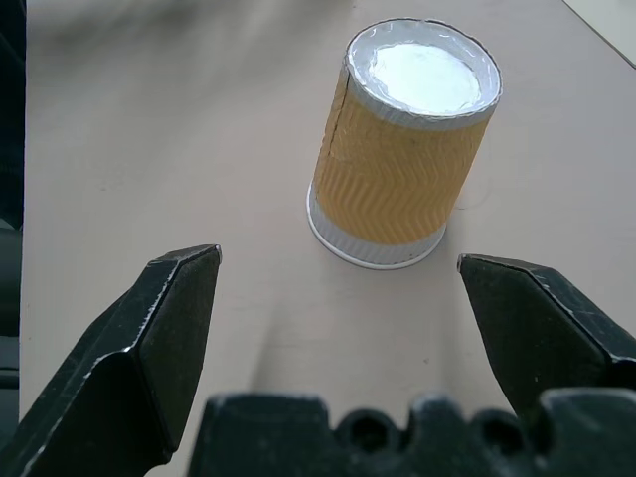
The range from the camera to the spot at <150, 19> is 26 centimeters.
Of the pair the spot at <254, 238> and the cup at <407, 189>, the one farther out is the spot at <254, 238>.
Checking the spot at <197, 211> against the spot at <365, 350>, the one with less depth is the spot at <365, 350>.
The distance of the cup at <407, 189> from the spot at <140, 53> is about 20 centimeters.
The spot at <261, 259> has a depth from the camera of 18 centimeters.
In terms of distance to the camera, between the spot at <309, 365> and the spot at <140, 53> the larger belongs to the spot at <140, 53>.
